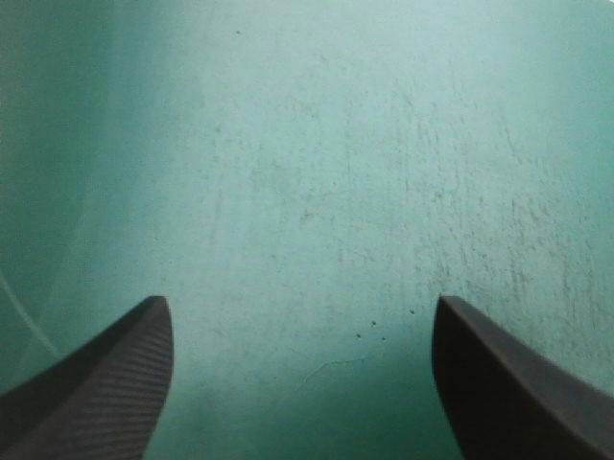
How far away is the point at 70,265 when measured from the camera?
23.6cm

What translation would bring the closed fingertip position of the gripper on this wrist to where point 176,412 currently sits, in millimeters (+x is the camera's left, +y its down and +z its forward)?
(62, 67, 109)

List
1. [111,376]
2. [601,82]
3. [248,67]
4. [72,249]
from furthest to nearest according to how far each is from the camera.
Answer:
1. [601,82]
2. [248,67]
3. [72,249]
4. [111,376]

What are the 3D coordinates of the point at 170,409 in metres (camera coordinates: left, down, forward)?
(0.064, 0.097, 0.229)

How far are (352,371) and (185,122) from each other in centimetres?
17.9

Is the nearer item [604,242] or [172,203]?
[172,203]

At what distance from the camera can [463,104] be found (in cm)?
40.7

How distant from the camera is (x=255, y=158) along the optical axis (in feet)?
0.993

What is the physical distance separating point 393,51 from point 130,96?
220 millimetres

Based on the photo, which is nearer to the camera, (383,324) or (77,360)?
(77,360)

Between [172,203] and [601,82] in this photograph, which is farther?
[601,82]

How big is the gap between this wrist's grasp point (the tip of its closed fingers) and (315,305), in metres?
0.161

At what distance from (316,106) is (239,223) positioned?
0.367ft

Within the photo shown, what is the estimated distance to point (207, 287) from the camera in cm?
25.8

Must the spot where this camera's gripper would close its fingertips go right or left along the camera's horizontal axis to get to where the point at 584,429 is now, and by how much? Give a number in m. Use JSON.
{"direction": "right", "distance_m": 0.037}

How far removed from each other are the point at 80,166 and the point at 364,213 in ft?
0.573

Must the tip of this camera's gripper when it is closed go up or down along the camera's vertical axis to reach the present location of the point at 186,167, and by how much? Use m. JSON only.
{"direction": "up", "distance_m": 0.055}

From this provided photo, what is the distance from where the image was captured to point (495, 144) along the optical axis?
1.321 ft

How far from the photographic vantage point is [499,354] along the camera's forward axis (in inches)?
3.49

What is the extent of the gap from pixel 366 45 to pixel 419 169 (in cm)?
11.3

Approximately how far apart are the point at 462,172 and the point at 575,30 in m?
0.290

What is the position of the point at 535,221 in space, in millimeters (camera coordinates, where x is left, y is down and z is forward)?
(-186, 12, 384)

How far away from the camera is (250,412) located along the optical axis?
0.794 ft

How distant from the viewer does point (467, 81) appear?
42.1cm

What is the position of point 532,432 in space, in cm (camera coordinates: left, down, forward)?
(-3.5, 3.5, 7.4)

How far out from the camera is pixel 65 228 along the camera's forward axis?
242 mm

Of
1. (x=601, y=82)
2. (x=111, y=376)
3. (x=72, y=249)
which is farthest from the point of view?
(x=601, y=82)
